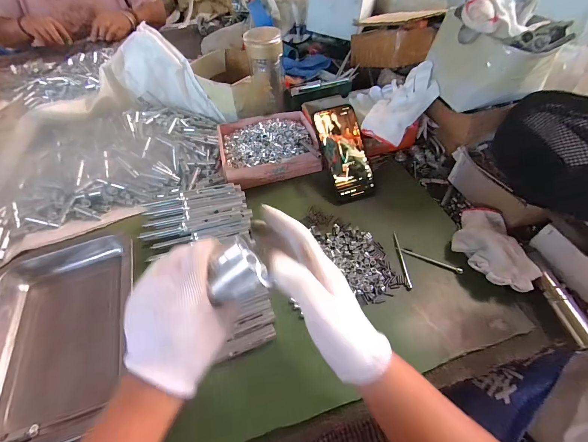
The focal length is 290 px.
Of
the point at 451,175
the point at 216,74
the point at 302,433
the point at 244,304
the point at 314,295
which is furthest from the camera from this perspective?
the point at 216,74

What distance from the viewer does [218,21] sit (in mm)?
988

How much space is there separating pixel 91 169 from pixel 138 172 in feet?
0.263

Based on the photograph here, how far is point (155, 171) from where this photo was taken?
1.728 ft

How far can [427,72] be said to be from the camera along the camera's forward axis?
476mm

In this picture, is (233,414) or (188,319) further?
(233,414)

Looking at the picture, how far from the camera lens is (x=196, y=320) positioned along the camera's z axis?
0.763 feet

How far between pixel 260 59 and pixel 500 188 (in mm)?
439

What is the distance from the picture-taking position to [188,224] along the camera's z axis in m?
0.418

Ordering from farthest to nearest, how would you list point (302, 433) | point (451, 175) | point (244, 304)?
point (451, 175), point (244, 304), point (302, 433)

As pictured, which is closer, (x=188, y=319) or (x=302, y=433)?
(x=188, y=319)

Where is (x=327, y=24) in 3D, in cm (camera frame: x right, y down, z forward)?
(7.3, -42.6, 62.9)

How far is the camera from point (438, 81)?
1.528 feet

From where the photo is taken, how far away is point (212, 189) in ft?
1.531

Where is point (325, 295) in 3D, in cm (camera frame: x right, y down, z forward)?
(2.5, 5.8, 22.6)

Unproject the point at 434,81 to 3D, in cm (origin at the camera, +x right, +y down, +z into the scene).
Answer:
(22.8, -22.8, 47.1)

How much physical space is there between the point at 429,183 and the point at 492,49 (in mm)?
203

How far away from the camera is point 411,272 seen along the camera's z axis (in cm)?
39.9

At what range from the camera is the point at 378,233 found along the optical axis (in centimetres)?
44.9

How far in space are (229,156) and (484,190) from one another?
0.409m

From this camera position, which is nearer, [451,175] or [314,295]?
[314,295]

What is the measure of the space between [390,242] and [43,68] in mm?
1094

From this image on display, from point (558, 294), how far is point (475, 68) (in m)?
0.315
